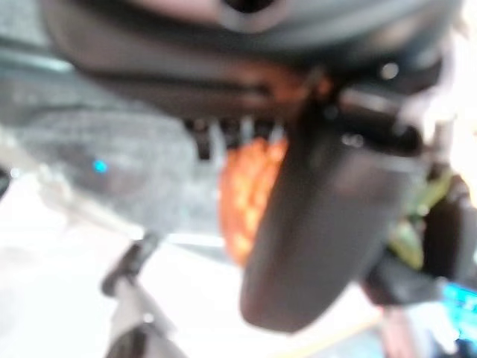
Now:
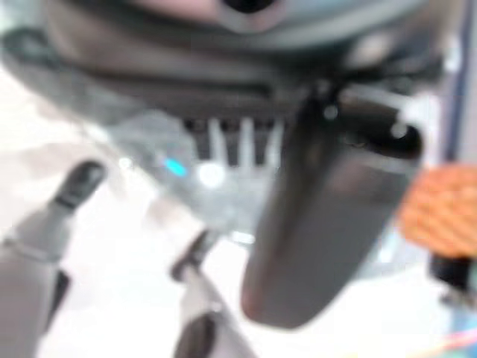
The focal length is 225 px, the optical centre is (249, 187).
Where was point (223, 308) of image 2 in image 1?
[156, 318]
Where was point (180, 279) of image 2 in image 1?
[112, 293]
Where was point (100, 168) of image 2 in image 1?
[6, 173]
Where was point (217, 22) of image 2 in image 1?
on the gripper
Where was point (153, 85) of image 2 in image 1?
on the gripper
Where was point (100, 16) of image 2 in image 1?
on the gripper
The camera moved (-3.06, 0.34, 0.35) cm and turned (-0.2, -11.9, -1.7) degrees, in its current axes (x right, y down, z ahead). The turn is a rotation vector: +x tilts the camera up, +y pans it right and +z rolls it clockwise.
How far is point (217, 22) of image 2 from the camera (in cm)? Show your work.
In image 1: it moves with the camera, so can't triangulate
Estimated depth ≈ 4.2 cm
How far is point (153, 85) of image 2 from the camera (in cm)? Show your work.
In image 1: it moves with the camera, so can't triangulate
Estimated depth ≈ 5.3 cm
